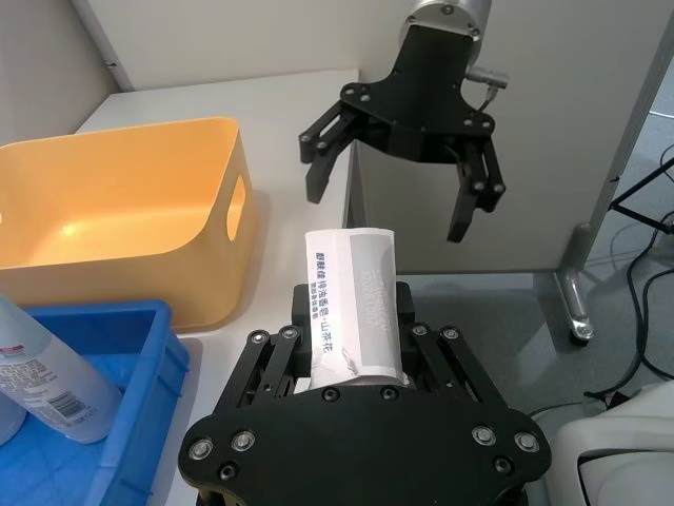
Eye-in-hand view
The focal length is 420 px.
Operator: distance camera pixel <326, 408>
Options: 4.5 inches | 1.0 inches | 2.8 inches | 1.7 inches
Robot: 4.5 inches
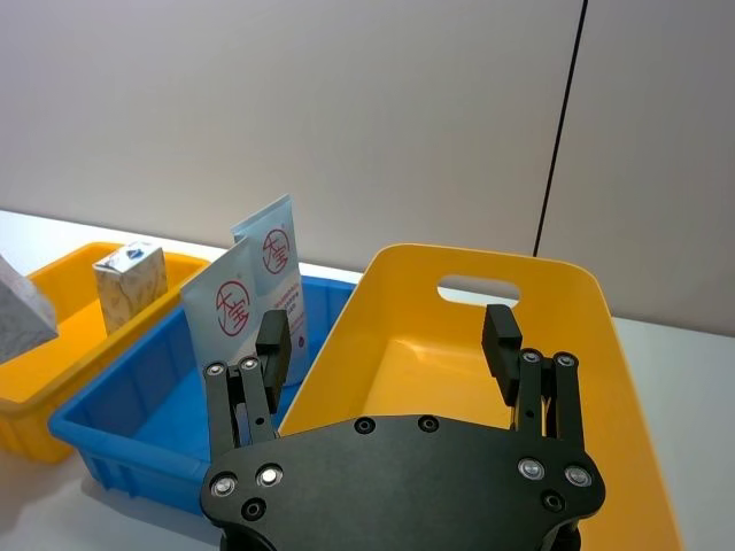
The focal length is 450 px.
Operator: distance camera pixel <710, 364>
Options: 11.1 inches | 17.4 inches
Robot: 17.4 inches
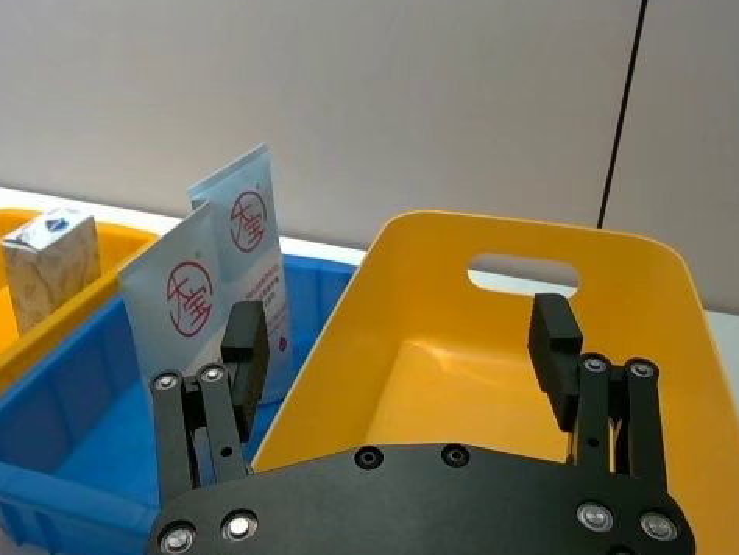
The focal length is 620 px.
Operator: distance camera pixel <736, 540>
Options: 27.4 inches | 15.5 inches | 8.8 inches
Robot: 8.8 inches
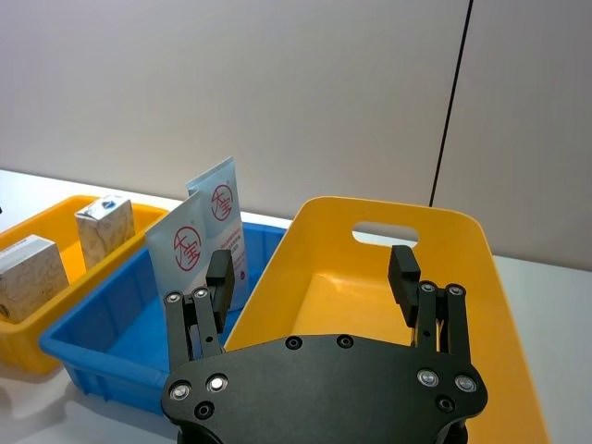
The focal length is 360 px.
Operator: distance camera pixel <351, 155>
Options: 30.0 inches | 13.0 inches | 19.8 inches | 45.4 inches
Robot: 19.8 inches
